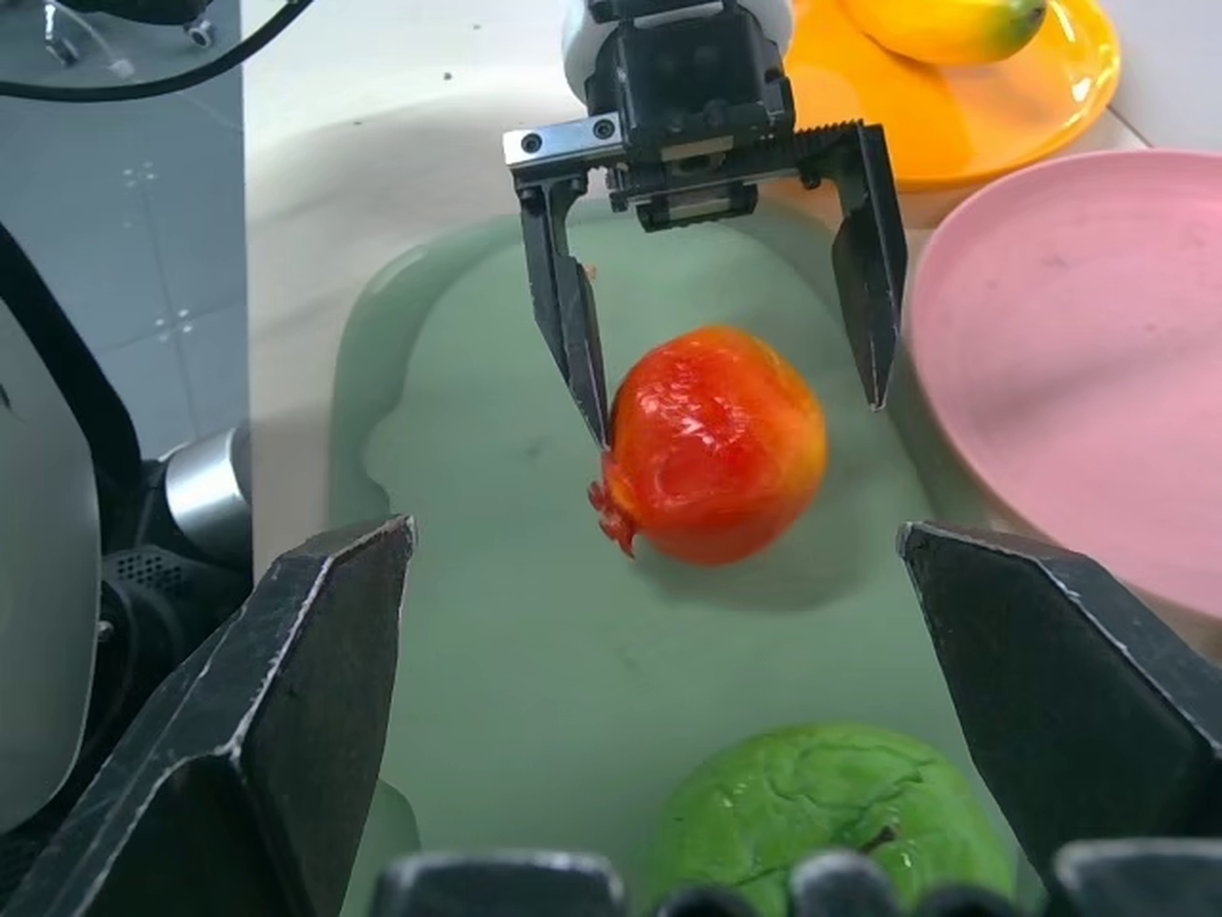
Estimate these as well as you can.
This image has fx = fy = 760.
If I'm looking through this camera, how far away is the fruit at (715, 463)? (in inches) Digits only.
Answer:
7.7
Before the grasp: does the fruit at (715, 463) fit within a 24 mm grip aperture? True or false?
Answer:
false
